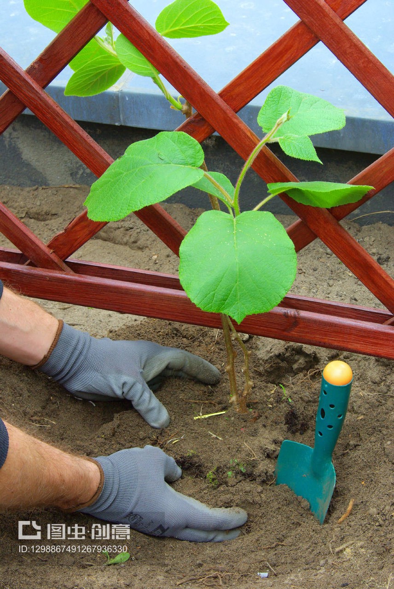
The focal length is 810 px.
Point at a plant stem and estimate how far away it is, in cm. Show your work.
Pixel: (227, 326)
Edge pixels: (204, 160), (236, 404)
Size in the image = √((236 - 204)² + (404 - 160)²) = 246 px
True size ≈ 32.8 cm
Distance from the camera = focal length × true size / size in the image = 810 × 32.8 / 246 = 108.0 cm
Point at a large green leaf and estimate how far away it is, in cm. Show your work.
Pixel: (146, 176)
Edge pixels: (88, 210), (199, 143)
Size in the image = √((199 - 88)² + (210 - 143)²) = 130 px
True size ≈ 15.0 cm
Distance from the camera = focal length × true size / size in the image = 810 × 15.0 / 130 = 93.5 cm
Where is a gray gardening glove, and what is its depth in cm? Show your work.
Pixel: (122, 369)
Edge pixels: (44, 360), (218, 382)
Size in the image = √((218 - 44)² + (382 - 360)²) = 175 px
True size ≈ 24.7 cm
Distance from the camera = focal length × true size / size in the image = 810 × 24.7 / 175 = 114.3 cm
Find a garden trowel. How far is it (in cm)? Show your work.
Pixel: (317, 459)
Edge pixels: (303, 496), (341, 361)
Size in the image = √((341 - 303)² + (496 - 361)²) = 140 px
True size ≈ 17.1 cm
Distance from the camera = focal length × true size / size in the image = 810 × 17.1 / 140 = 98.9 cm
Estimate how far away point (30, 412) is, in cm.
111.0
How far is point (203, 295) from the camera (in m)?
0.89
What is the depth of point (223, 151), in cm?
147.9
